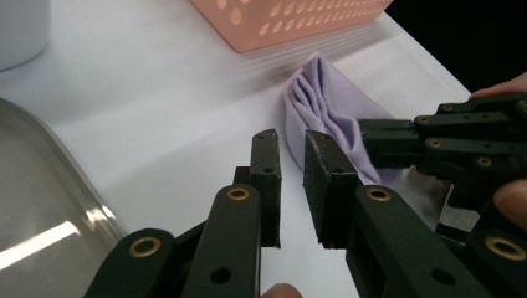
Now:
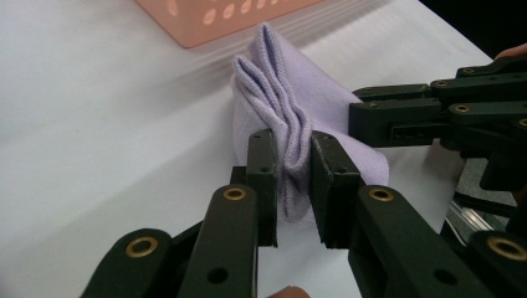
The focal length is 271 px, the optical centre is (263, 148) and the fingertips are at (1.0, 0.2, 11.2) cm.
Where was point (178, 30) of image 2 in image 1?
[235, 37]
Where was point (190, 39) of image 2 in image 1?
[244, 45]
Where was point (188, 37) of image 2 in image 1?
[242, 44]
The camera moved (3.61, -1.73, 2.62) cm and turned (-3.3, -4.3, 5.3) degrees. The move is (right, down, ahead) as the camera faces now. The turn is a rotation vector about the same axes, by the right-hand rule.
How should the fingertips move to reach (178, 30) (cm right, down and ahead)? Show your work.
Same point in image 1: (235, 37)
Lens distortion: small
Corrected for the turn = (235, 37) rotated by (3.3, 4.3, -5.3) degrees = (244, 21)
Shift in x = 244 - 178 = 66 px
Pixels from centre = 244 - 263 = -19 px
Depth = (focal length × move right - pixels from centre × move ahead) / shift = (271 × 3.61 - (-19) × 2.62) / 66 = (978.31 - (-49.78)) / 66 = 1028.09 / 66 = 15.6 cm
Right of the camera = (x - centre x) × depth / focal length = (178 - 263) × 15.6 / 271 = -4.9 cm
Down from the camera = (y - centre y) × depth / focal length = (30 - 148) × 15.6 / 271 = -6.8 cm
From the fingertips = (right, down, depth) - fingertips = (-4.9, -6.8, 15.6) - (1.0, 0.2, 11.2) = (-5.9, -7.0, 4.4) cm
Between the fingers? no
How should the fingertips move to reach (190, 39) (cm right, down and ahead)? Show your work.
Same point in image 1: (244, 45)
Lens distortion: small
Corrected for the turn = (244, 45) rotated by (3.3, 4.3, -5.3) degrees = (254, 28)
Shift in x = 254 - 190 = 64 px
Pixels from centre = 254 - 263 = -9 px
Depth = (focal length × move right - pixels from centre × move ahead) / shift = (271 × 3.61 - (-9) × 2.62) / 64 = (978.31 - (-23.58)) / 64 = 1001.89 / 64 = 15.7 cm
Right of the camera = (x - centre x) × depth / focal length = (190 - 263) × 15.7 / 271 = -4.2 cm
Down from the camera = (y - centre y) × depth / focal length = (39 - 148) × 15.7 / 271 = -6.3 cm
From the fingertips = (right, down, depth) - fingertips = (-4.2, -6.3, 15.7) - (1.0, 0.2, 11.2) = (-5.2, -6.5, 4.5) cm
Between the fingers? no
